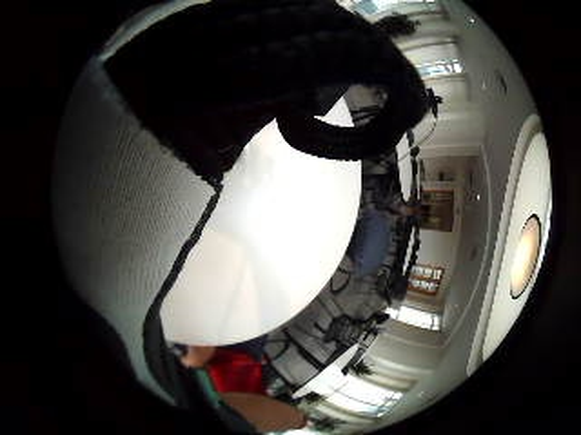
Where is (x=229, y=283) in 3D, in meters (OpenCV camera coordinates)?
(-0.166, 0.189, 0.301)

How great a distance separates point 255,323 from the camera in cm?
34.3

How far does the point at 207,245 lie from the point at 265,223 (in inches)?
5.93

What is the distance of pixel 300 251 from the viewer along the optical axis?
42.3 cm

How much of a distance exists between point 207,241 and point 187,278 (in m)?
0.102

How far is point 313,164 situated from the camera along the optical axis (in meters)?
0.419

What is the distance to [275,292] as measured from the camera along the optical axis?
38.1cm

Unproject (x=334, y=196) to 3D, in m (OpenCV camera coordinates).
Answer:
(0.147, -0.047, 0.493)

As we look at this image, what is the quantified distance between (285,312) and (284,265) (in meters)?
0.197

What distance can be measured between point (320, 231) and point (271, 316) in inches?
13.31

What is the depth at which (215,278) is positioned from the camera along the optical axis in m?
0.278

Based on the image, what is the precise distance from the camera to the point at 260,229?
0.342m

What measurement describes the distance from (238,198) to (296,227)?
0.184m

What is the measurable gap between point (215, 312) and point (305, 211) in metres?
0.395

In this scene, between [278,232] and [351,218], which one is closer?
[278,232]

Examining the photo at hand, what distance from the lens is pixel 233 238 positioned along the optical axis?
303mm

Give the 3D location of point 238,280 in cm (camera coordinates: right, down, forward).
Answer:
(-14.6, 18.4, 31.5)

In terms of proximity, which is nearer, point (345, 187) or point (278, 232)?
point (278, 232)

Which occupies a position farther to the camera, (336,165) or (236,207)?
(336,165)

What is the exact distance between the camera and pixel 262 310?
35.8cm

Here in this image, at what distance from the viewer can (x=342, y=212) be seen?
53.1 centimetres
